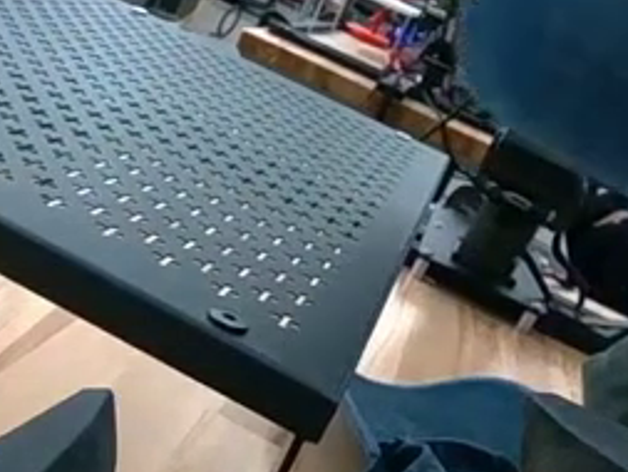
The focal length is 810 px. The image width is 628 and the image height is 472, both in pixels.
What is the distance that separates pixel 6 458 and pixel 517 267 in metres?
0.785

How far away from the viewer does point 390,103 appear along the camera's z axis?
6.177ft

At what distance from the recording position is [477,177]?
0.788 m

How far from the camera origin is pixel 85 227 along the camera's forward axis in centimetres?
18.9

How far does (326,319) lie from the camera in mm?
197

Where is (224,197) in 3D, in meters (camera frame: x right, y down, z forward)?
(-0.027, -0.011, 0.241)

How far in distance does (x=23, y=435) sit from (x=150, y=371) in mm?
361

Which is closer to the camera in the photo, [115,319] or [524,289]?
[115,319]

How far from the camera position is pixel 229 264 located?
202 millimetres

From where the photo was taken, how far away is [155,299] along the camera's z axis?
0.172 meters

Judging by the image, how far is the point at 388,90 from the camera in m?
1.900

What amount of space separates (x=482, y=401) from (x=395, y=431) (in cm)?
7.5

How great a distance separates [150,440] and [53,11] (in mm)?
203

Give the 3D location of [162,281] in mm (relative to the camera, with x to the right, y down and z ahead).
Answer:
(-35, 11, 180)

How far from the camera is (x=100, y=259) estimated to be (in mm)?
177

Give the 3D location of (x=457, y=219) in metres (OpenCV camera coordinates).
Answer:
(0.150, -0.015, 0.874)

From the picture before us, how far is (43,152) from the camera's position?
0.702 feet

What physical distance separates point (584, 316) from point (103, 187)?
66.7 centimetres

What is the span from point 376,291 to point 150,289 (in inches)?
2.93
